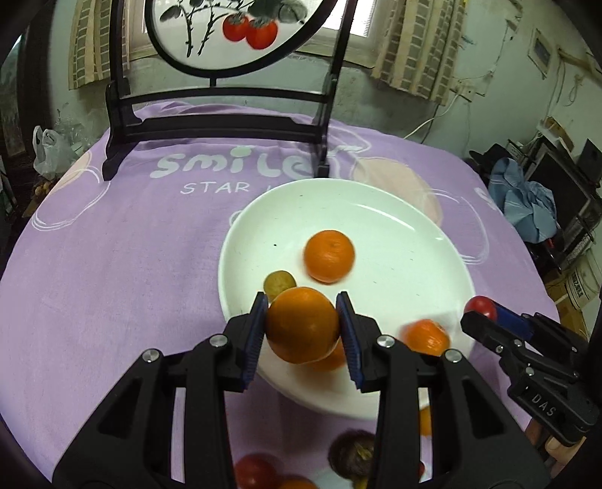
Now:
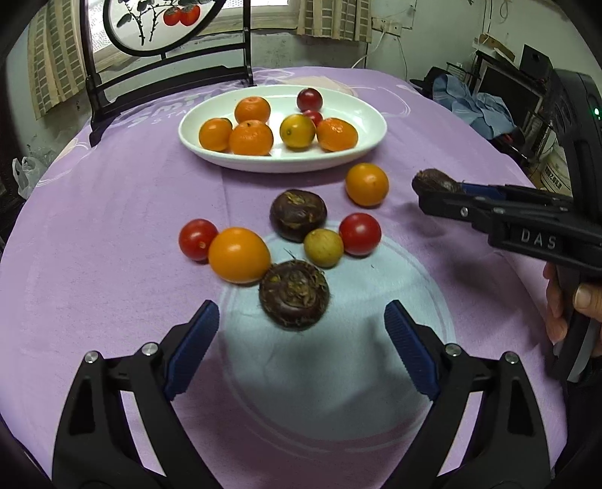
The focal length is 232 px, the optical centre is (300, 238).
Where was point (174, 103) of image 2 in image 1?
[216, 154]
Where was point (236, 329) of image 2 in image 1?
out of view
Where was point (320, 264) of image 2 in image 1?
out of view
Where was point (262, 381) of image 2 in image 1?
out of view
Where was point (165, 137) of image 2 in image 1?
[197, 239]
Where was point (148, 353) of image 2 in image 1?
on the gripper
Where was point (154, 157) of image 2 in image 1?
[180, 283]
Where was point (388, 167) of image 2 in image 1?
hidden
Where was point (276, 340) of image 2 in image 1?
out of view
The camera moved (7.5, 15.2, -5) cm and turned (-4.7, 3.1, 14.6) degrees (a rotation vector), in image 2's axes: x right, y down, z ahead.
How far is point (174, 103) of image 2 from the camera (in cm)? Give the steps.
Match in image 1: (216, 154)
Lens distortion: too large to triangulate
Estimated depth: about 34.8 cm
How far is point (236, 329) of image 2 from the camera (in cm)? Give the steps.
Match in image 1: out of view, so can't triangulate
Estimated depth: about 12.8 cm
